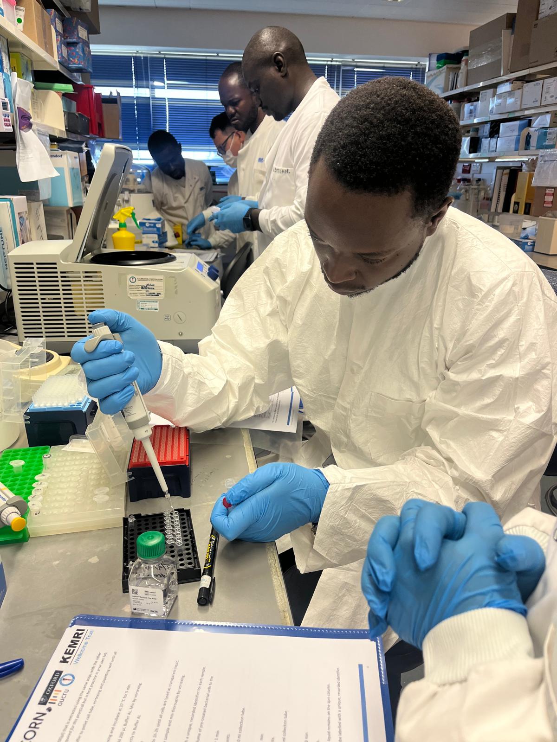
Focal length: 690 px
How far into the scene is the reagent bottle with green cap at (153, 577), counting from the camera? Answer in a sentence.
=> It's 32.6 inches away.
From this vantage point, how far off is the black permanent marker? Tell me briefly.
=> Roughly 34.4 inches.
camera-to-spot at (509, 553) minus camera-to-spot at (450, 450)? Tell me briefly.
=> Something like -14.4 inches.
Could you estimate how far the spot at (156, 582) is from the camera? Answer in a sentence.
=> It's about 32.0 inches away.
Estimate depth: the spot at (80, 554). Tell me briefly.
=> Close to 35.8 inches.
